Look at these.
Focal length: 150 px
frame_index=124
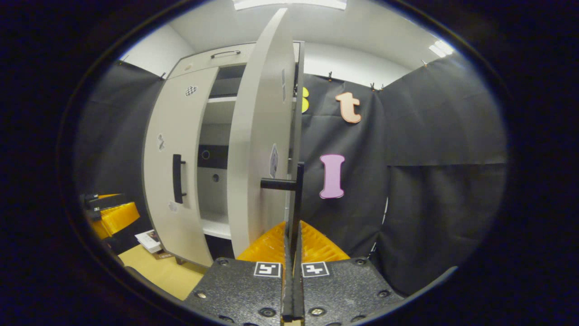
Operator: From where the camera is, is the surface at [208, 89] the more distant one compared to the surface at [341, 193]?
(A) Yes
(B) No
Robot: B
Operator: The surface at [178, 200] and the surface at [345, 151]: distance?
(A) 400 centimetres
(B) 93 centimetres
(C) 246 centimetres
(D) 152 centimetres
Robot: B
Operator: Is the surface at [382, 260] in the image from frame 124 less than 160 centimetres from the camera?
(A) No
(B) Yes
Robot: B
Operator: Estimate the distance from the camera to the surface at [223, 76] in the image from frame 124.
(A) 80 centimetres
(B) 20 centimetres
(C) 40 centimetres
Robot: C
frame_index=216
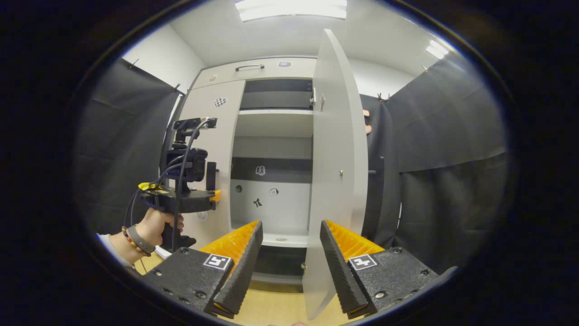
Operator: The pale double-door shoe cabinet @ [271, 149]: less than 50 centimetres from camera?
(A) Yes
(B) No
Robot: B
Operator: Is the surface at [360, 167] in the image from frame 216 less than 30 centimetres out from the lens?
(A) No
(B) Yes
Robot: B
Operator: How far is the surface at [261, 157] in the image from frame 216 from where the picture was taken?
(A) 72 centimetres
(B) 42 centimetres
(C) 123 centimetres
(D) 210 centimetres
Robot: A
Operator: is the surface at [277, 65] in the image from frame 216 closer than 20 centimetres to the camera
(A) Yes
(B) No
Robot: B
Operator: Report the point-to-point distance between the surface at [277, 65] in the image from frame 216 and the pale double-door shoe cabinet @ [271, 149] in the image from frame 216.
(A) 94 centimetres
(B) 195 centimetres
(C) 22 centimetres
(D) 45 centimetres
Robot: D
